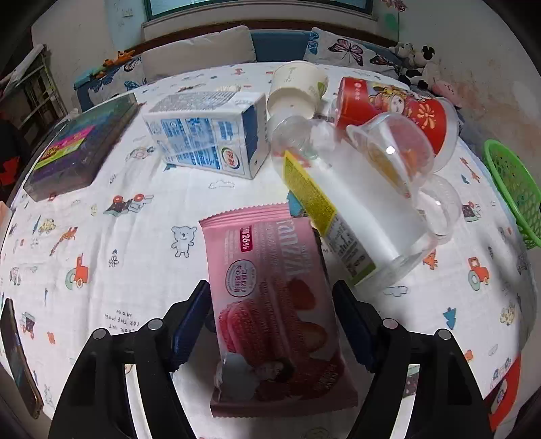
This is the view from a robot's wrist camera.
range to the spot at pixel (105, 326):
106 mm
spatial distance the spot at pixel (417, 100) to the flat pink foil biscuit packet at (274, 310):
206 mm
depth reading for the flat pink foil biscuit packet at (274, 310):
92 mm
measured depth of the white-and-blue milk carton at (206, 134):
142 mm
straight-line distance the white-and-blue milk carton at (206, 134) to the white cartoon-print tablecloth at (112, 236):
120 mm
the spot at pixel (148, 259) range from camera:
136 mm
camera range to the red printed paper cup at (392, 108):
134 mm
